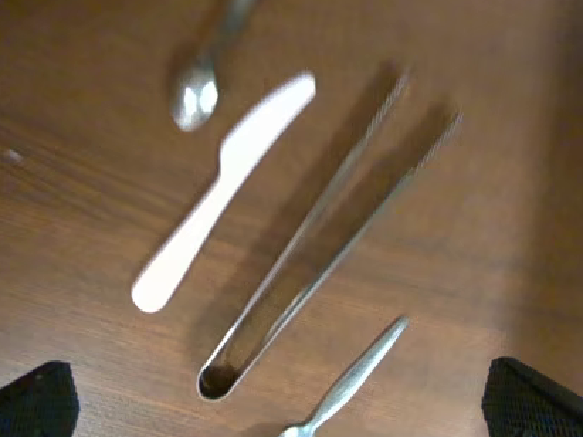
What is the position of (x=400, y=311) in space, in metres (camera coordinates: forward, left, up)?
(0.285, -0.067, -0.057)

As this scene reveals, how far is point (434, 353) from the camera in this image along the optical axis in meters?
0.28

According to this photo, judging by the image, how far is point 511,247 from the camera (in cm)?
28.6

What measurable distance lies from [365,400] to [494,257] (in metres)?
0.12

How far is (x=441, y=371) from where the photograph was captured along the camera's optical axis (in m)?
0.28

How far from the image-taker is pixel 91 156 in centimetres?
29.3

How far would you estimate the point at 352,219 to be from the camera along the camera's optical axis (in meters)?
0.29

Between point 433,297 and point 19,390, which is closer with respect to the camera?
point 19,390

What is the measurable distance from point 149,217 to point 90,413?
0.13 m

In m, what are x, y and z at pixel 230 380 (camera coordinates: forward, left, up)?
(0.284, 0.038, -0.101)

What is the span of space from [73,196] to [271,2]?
17.8cm

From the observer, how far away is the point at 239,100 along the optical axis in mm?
293

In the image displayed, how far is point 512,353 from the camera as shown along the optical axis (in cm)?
28.3

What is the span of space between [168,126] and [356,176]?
0.12 metres

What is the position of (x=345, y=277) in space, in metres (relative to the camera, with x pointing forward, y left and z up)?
(0.286, -0.033, -0.036)

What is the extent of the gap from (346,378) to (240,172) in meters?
0.14

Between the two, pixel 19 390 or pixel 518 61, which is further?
pixel 518 61

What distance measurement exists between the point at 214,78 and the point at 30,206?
0.14m

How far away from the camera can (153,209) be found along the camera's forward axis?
290 millimetres

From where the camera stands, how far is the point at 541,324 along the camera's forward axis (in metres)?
0.28
